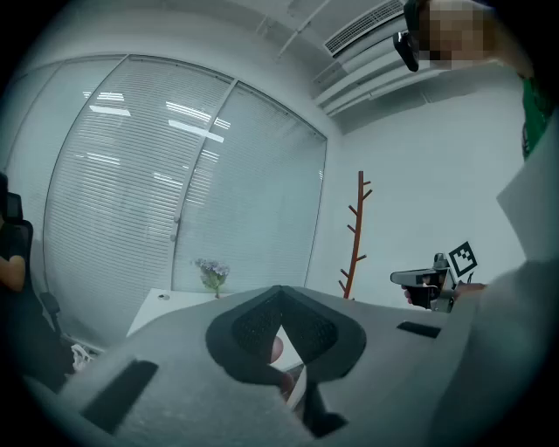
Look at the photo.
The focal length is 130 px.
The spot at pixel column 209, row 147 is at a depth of 28.6 inches.
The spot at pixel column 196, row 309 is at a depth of 2.4 inches.
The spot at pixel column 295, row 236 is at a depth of 43.5 inches.
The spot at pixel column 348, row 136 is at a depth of 50.6 inches.
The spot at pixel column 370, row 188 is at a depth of 39.5 inches.
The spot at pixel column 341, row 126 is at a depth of 58.4 inches.
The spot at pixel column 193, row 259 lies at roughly 27.5 inches from the camera.
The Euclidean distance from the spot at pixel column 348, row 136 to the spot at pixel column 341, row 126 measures 14.8 inches.
